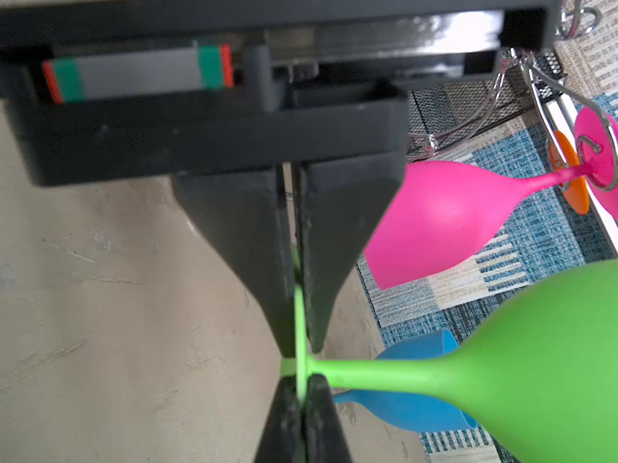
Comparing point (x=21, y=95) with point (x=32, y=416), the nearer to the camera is point (x=21, y=95).
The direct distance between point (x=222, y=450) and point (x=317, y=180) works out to thirteen inches.
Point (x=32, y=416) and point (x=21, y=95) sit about nine inches from each other.
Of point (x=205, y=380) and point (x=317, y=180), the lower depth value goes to point (x=317, y=180).
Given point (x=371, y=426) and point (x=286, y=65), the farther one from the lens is point (x=371, y=426).
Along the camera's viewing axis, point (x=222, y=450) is thirteen inches out.
